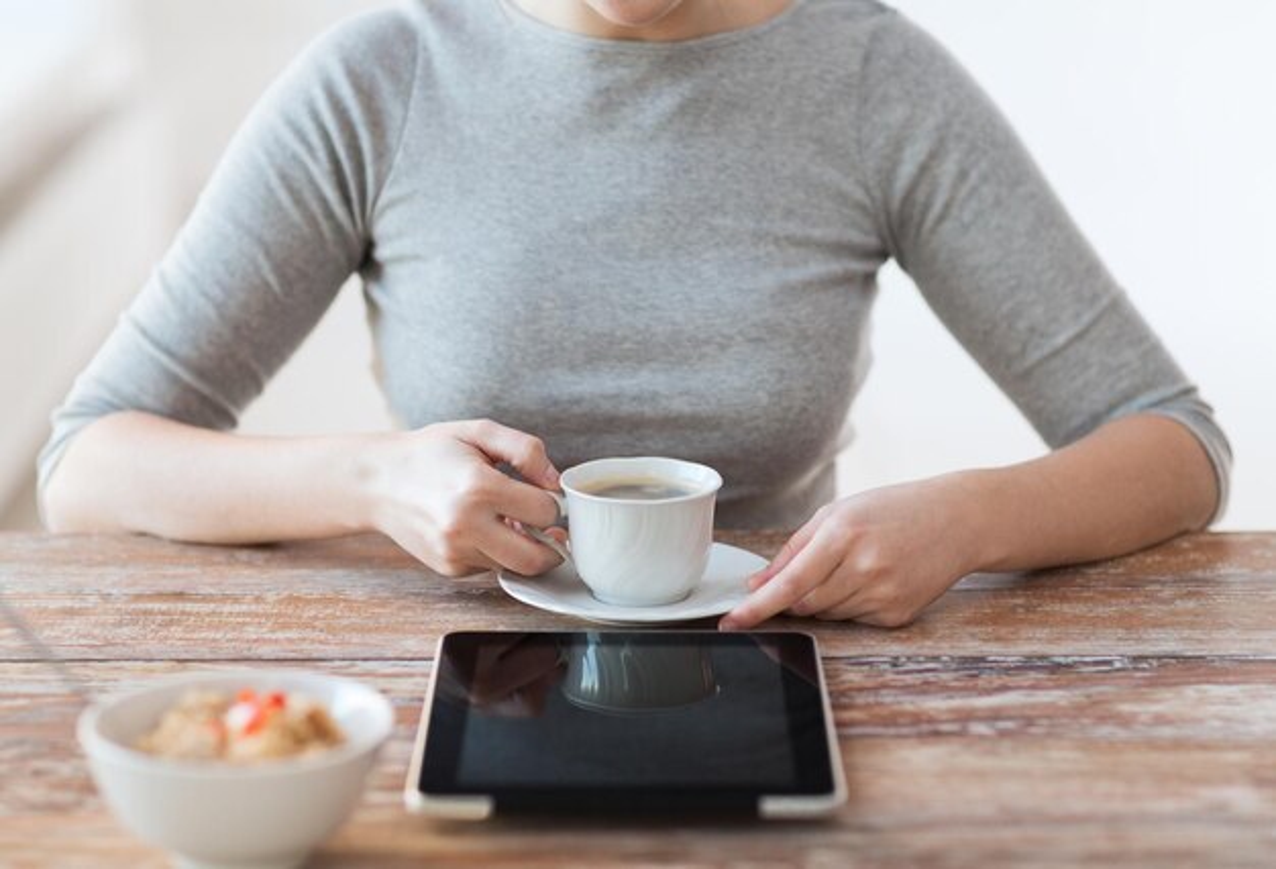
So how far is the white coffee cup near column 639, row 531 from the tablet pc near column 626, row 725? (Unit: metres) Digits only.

0.165

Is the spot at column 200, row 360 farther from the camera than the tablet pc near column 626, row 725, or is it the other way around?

spot at column 200, row 360

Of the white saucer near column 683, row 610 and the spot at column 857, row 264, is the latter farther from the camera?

Yes.

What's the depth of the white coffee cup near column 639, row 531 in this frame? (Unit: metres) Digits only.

1.413

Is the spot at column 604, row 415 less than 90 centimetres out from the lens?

No.

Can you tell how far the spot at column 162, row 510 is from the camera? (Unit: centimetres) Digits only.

157.8

